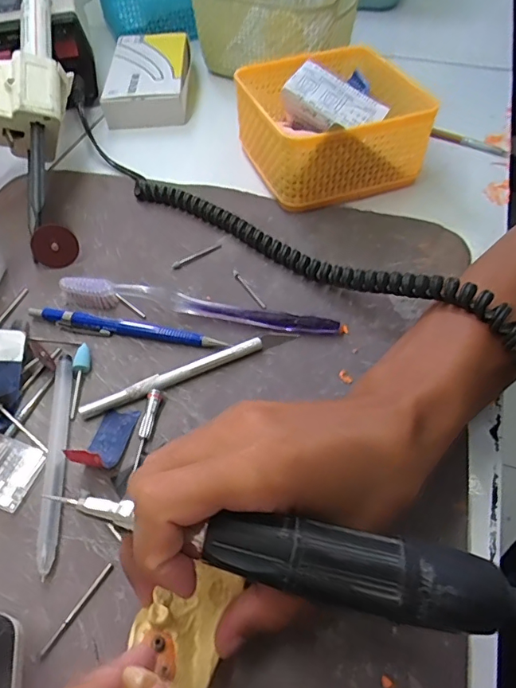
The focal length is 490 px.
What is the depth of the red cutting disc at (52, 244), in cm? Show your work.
Edge pixels: (30, 246), (79, 246)
True span parallel to the image plane ≈ 3.6 cm
Span in the image = 79 - 30 = 49 px
Depth = focal length * true span / span in the image = 490 * 3.6 / 49 = 36.0 cm
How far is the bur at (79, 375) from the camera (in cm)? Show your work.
Edge pixels: (77, 348), (74, 418)
True span parallel to the image plane ≈ 4.2 cm
Span in the image = sqrt((77 - 74)^2 + (418 - 348)^2) = 70 px
Depth = focal length * true span / span in the image = 490 * 4.2 / 70 = 29.4 cm
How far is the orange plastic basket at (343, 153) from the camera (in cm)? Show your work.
Edge pixels: (236, 105), (439, 105)
True span parallel to the image plane ≈ 17.5 cm
Span in the image = 439 - 236 = 203 px
Depth = focal length * true span / span in the image = 490 * 17.5 / 203 = 42.2 cm
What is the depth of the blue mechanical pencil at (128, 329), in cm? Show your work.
Edge pixels: (29, 311), (227, 346)
True span parallel to the image plane ≈ 13.1 cm
Span in the image = sqrt((227 - 29)^2 + (346 - 311)^2) = 201 px
Depth = focal length * true span / span in the image = 490 * 13.1 / 201 = 31.9 cm
